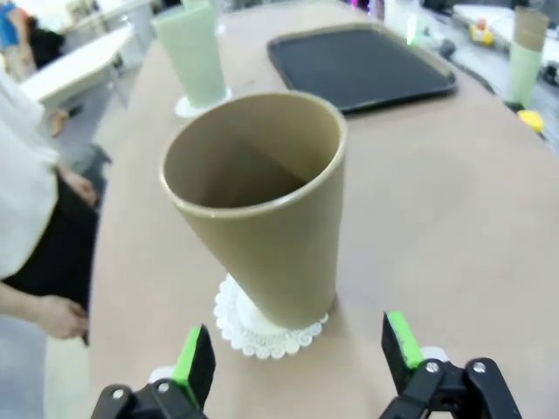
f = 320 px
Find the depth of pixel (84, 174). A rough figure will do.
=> I'd say 130 centimetres.
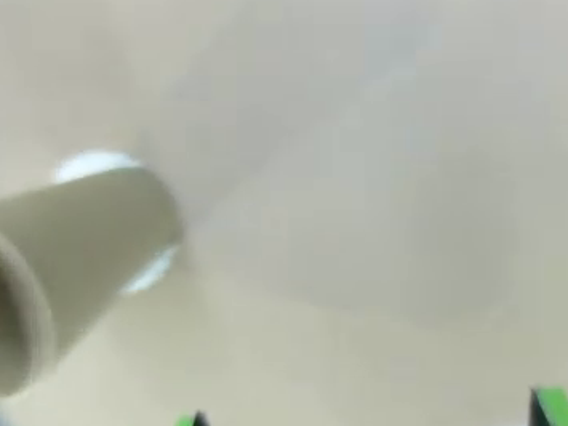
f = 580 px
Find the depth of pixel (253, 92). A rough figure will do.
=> I'd say 33 centimetres.
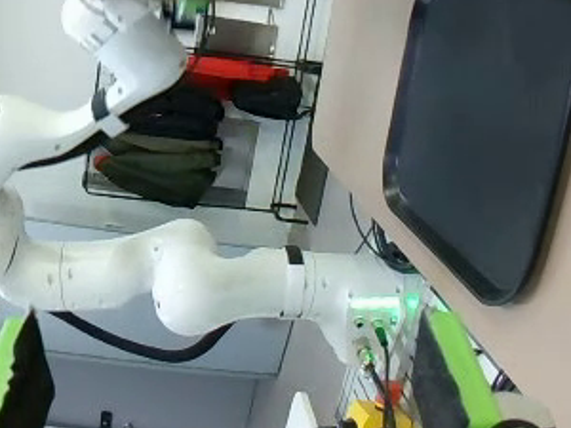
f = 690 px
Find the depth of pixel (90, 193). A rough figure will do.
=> I'd say 425 centimetres.
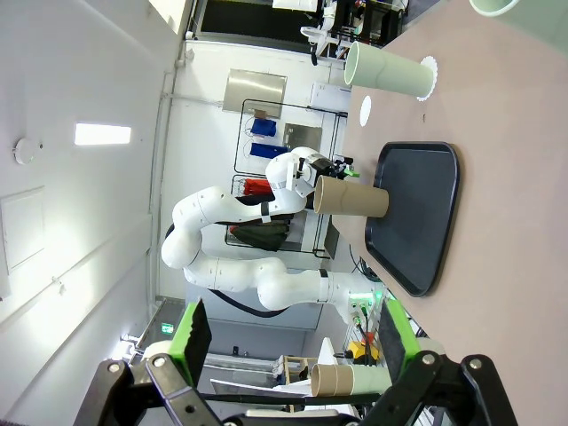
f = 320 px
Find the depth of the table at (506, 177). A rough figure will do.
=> I'd say 33 centimetres.
